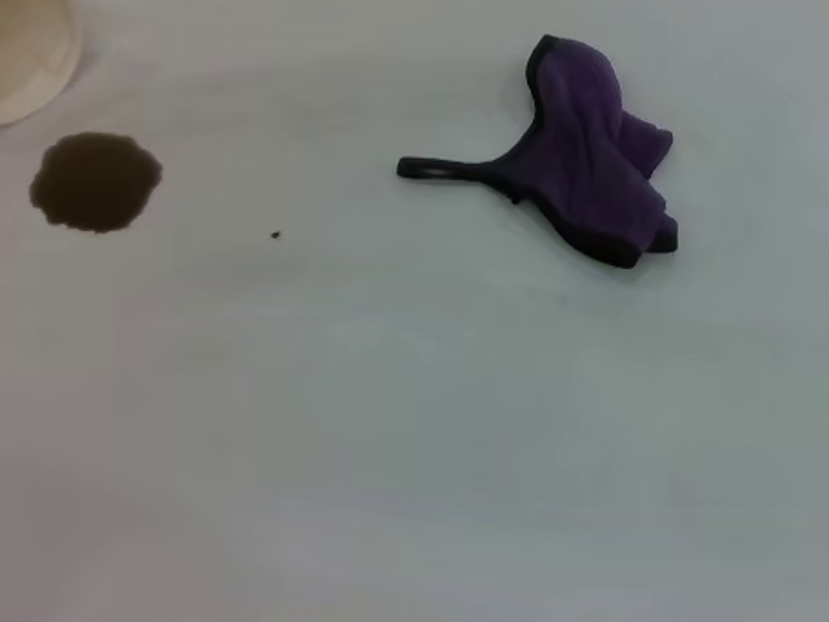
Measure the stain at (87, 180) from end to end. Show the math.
Physical size: about 6.1 cm
Endpoints: (39, 172), (152, 191)
Apparent size = sqrt((152 - 39)^2 + (191 - 172)^2) = 115 px
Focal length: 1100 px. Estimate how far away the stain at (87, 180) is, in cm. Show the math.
Depth = focal length * physical size / apparent size = 1100 * 6.1 / 115 = 58.3 cm
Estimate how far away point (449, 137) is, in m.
0.615
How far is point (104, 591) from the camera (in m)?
0.475
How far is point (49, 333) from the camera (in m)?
0.539
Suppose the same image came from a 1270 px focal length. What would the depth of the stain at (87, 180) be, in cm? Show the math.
Depth = focal length * physical size / apparent size = 1270 * 6.1 / 115 = 67.4 cm
